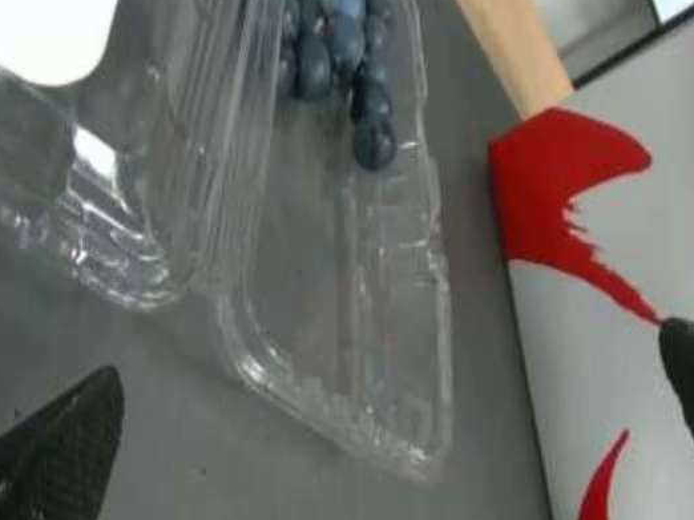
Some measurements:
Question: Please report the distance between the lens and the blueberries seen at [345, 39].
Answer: 27.4 cm

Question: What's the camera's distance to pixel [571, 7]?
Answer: 325.1 cm

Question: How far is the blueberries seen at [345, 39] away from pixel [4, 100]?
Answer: 15.1 cm

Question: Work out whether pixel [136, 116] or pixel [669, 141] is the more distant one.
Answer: pixel [669, 141]

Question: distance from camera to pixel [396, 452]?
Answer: 23.9 cm

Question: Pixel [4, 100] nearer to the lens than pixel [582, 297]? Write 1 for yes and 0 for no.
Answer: 1

